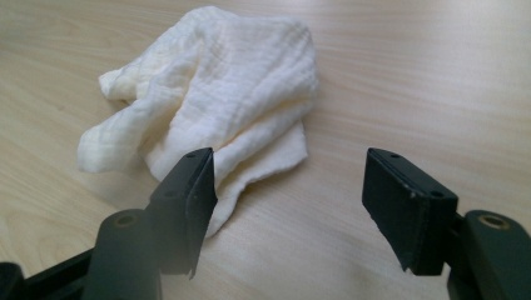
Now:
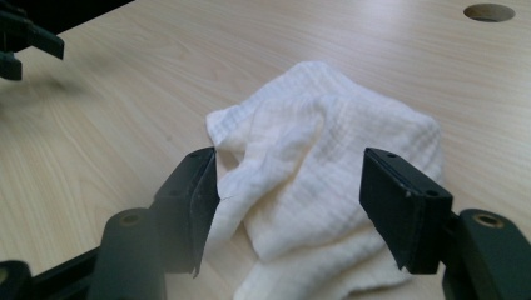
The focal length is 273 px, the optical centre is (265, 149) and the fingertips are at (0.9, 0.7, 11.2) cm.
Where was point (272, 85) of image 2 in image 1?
[164, 36]
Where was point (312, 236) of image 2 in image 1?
[202, 142]
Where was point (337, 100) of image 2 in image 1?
[216, 23]
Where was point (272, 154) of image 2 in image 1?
[156, 81]
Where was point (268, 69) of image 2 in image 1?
[163, 27]
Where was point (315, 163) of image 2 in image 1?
[200, 82]
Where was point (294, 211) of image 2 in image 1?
[185, 127]
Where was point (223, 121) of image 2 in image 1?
[116, 77]
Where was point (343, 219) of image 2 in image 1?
[228, 118]
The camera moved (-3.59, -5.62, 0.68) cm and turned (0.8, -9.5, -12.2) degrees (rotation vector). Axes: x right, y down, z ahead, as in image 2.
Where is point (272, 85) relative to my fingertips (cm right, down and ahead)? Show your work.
In image 1: (164, 36)
Lens distortion: small
Corrected for the turn = (164, 36) rotated by (-0.8, 9.5, 12.2) degrees = (237, 31)
Disparity in y = 31 - 85 = -54 px
Pixels from centre = 31 - 149 = -118 px
Depth = (focal length * move down - pixels from centre * move ahead) / disparity = (273 * (-5.62) - (-118) * 0.68) / (-54) = (-1534.26 - (-80.24)) / (-54) = -1454.02 / (-54) = 26.9 cm
Right of the camera = (x - centre x) * depth / focal length = (272 - 265) * 26.9 / 273 = 0.7 cm
Down from the camera = (y - centre y) * depth / focal length = (85 - 149) * 26.9 / 273 = -6.3 cm
From the fingertips = (right, down, depth) - fingertips = (0.7, -6.3, 26.9) - (0.9, 0.7, 11.2) = (-0.2, -7.0, 15.7) cm
Between the fingers? no
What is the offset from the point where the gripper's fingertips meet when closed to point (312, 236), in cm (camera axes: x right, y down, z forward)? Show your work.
In image 1: (202, 142)
Lens distortion: small
Corrected for the turn = (202, 142) rotated by (-0.8, 9.5, 12.2) degrees = (250, 138)
Disparity in y = 138 - 236 = -98 px
Pixels from centre = 138 - 149 = -11 px
Depth = (focal length * move down - pixels from centre * move ahead) / disparity = (273 * (-5.62) - (-11) * 0.68) / (-98) = (-1534.26 - (-7.48)) / (-98) = -1526.78 / (-98) = 15.6 cm
Right of the camera = (x - centre x) * depth / focal length = (312 - 265) * 15.6 / 273 = 2.7 cm
Down from the camera = (y - centre y) * depth / focal length = (236 - 149) * 15.6 / 273 = 5.0 cm
From the fingertips = (right, down, depth) - fingertips = (2.7, 5.0, 15.6) - (0.9, 0.7, 11.2) = (1.8, 4.3, 4.4) cm
Between the fingers? no
